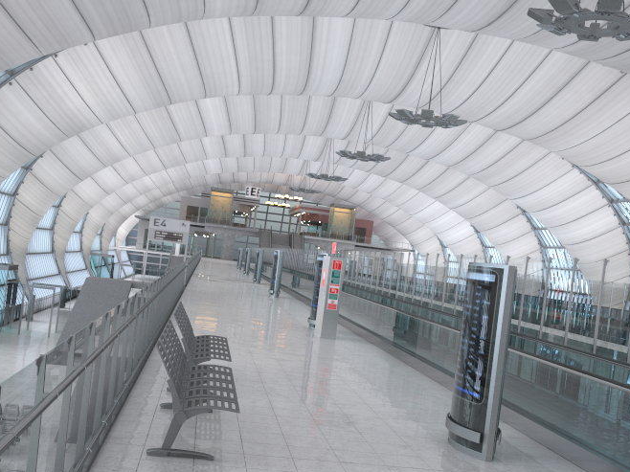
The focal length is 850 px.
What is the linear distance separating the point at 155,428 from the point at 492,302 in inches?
133

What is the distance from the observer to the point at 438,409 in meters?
10.8

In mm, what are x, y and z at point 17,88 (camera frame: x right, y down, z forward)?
(-14974, -7419, 43595)

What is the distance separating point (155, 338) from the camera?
48.5 feet

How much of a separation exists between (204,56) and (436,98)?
45.8 ft

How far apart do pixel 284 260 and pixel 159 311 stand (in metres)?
43.9

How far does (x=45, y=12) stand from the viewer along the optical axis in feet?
94.8

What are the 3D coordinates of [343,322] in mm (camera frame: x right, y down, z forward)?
(768, 2335, 22916)

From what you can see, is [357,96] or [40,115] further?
[357,96]

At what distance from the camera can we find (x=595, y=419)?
324 inches

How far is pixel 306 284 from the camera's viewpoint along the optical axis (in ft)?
108

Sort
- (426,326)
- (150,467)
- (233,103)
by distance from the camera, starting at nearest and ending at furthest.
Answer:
(150,467) → (426,326) → (233,103)

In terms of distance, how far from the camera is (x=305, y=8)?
1311 inches

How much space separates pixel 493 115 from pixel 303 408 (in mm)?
43757

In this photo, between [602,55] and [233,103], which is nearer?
[602,55]

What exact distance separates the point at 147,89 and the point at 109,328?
4148cm

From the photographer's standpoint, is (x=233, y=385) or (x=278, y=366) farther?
(x=278, y=366)

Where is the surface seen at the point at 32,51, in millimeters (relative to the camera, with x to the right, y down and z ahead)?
(-10242, -6686, 31355)

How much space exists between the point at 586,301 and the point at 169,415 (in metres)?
6.57

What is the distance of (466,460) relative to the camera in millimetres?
7948

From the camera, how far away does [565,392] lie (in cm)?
897

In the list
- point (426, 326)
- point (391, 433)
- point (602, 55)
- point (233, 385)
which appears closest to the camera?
point (233, 385)

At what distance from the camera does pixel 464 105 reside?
5063 cm
